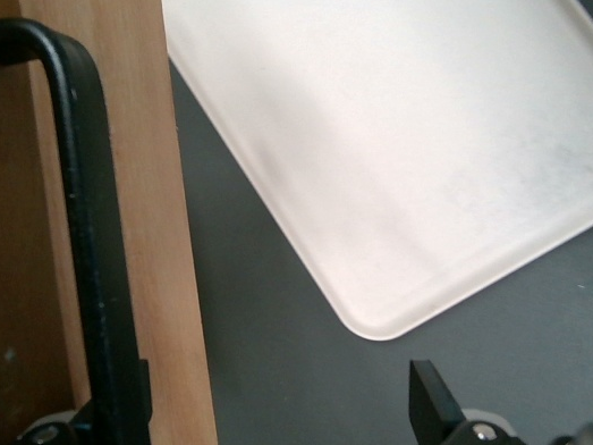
Going by depth from the camera, is the spot at pixel (x=551, y=241) the nearer one relative to the spot at pixel (x=32, y=55)? (yes/no)
No
Between the spot at pixel (x=552, y=396) and the handle located at (x=93, y=251), what's the distance?
Around 14.1 inches, point to point.
What's the distance to the handle located at (x=93, y=251) from the camera position?
Estimated at 4.1 inches.
Is the spot at pixel (x=573, y=111) more remote from the camera than the spot at pixel (x=86, y=124)? (yes/no)
Yes
Say how much deeper the spot at pixel (x=201, y=296) sits than the spot at pixel (x=552, y=396).
Something like 3.0 inches.
what is distance of the spot at pixel (x=395, y=319) to the camera
Depth: 14.1 inches.
